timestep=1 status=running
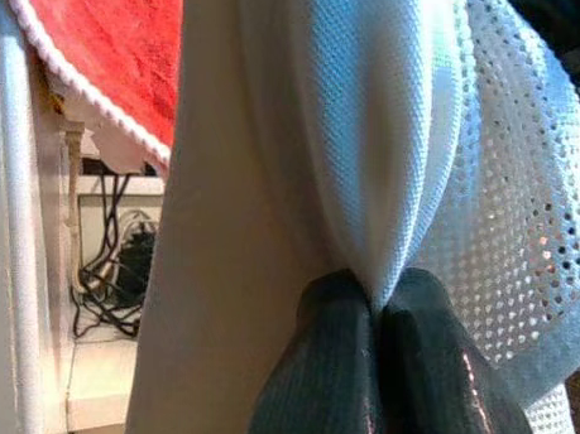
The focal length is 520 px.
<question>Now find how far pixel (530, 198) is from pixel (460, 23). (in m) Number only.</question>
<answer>0.038</answer>
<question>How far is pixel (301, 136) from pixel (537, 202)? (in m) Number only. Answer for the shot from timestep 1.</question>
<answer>0.052</answer>
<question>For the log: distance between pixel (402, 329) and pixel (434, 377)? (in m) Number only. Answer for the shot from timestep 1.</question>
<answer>0.011</answer>
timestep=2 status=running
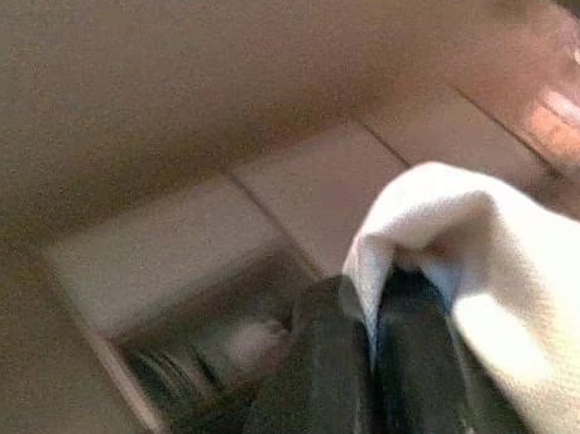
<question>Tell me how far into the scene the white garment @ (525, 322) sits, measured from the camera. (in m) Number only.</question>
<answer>0.066</answer>
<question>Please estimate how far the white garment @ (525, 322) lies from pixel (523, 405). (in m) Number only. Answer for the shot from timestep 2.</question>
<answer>0.011</answer>
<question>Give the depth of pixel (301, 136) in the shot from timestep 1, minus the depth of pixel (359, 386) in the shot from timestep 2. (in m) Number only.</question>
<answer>0.024</answer>
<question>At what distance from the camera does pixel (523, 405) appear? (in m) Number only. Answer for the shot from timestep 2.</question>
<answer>0.060</answer>
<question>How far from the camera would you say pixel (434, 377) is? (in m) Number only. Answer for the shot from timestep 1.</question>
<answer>0.063</answer>
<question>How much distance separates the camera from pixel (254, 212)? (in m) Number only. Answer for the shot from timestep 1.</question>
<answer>0.100</answer>
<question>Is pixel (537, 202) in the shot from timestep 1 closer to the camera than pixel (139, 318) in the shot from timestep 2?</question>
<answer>yes</answer>
